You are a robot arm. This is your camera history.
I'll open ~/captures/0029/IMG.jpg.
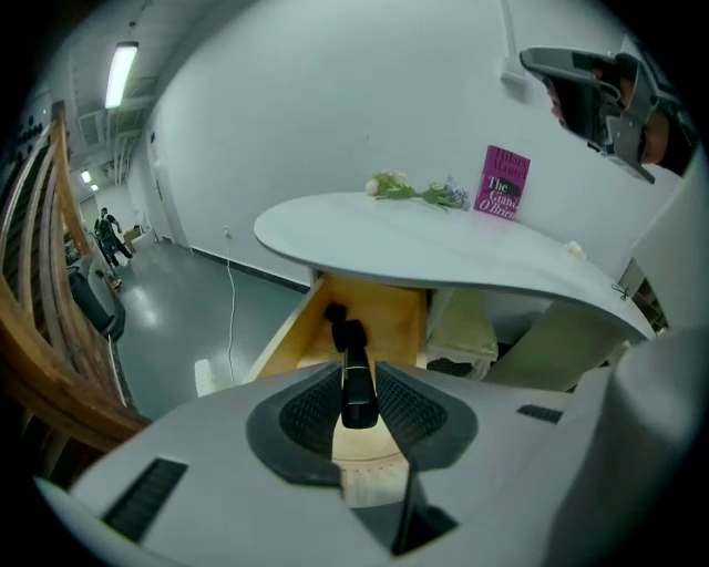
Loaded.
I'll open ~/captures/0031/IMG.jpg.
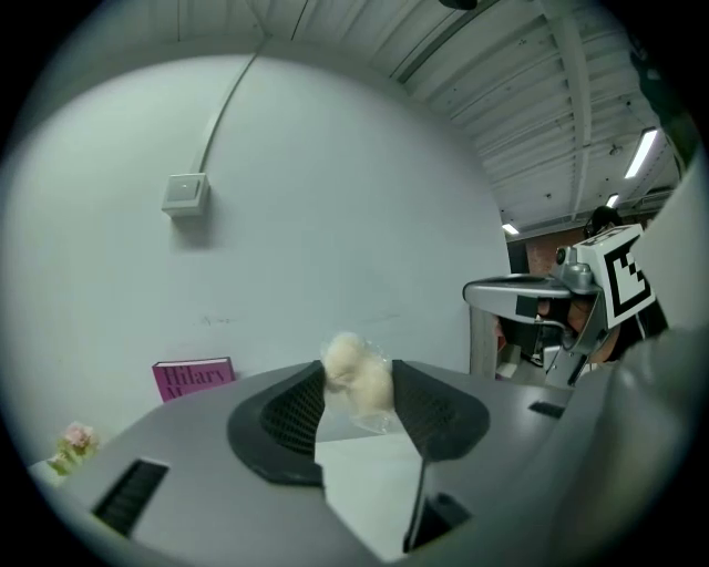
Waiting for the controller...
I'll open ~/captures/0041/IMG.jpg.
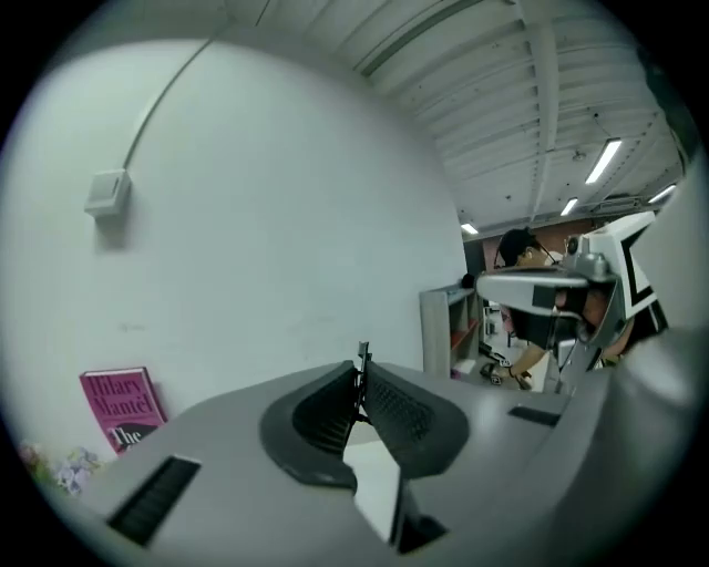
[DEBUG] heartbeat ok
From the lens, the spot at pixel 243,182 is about 0.316 meters away.
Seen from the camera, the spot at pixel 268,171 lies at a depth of 0.356 meters.
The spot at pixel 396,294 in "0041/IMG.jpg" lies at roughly 0.636 meters from the camera.
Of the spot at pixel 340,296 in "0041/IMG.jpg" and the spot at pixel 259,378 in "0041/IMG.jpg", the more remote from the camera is the spot at pixel 340,296 in "0041/IMG.jpg".
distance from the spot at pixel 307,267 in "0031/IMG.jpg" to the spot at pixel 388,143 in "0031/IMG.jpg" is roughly 0.605 meters
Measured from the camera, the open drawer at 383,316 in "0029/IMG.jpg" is 0.385 meters away.
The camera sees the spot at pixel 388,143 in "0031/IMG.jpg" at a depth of 0.550 meters.
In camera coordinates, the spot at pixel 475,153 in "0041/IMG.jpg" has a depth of 1.488 meters.
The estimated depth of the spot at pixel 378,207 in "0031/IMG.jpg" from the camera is 0.489 meters.
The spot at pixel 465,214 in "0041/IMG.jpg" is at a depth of 3.366 meters.
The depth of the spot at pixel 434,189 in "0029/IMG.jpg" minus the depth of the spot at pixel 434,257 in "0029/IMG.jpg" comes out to 0.282 meters.
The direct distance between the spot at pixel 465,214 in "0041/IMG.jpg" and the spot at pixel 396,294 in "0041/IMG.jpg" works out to 4.028 meters.
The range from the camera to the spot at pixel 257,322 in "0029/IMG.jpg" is 1.030 meters.
